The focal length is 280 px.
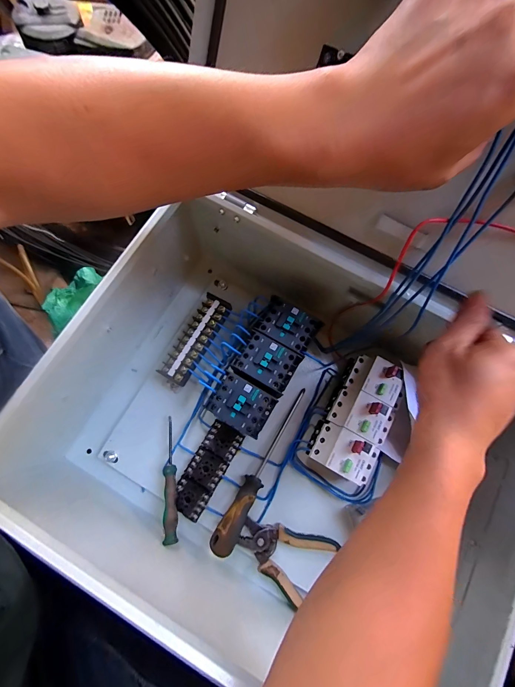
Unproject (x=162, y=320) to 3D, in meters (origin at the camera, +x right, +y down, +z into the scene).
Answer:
(-0.162, -0.039, 0.487)

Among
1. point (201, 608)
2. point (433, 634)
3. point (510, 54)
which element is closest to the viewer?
point (510, 54)

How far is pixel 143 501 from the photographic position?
0.423 m

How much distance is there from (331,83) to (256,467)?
423mm

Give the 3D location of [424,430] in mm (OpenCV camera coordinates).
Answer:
(131, 68, 223)

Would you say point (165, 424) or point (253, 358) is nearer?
point (253, 358)

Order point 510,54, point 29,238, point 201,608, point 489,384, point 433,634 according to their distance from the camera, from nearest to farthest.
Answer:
point 510,54 → point 433,634 → point 489,384 → point 201,608 → point 29,238

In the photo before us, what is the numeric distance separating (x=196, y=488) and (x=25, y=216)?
0.360m

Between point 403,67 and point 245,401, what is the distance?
12.27 inches

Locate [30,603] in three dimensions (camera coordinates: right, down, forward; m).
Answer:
(-0.190, 0.217, 0.237)

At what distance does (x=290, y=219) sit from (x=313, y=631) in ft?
1.196

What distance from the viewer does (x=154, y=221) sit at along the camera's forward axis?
31.5 cm

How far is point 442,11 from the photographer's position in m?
0.134

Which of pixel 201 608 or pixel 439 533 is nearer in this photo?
pixel 439 533

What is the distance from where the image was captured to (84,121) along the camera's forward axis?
0.149 m

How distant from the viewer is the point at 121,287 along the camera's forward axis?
452 millimetres

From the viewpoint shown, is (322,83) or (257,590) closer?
(322,83)

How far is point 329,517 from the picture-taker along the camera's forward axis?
0.400m

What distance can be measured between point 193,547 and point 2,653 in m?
0.229

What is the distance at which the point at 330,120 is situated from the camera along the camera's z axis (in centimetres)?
15.1

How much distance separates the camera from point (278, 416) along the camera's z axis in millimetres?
442

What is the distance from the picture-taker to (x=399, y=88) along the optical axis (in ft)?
0.469

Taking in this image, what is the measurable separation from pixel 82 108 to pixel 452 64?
18.4cm
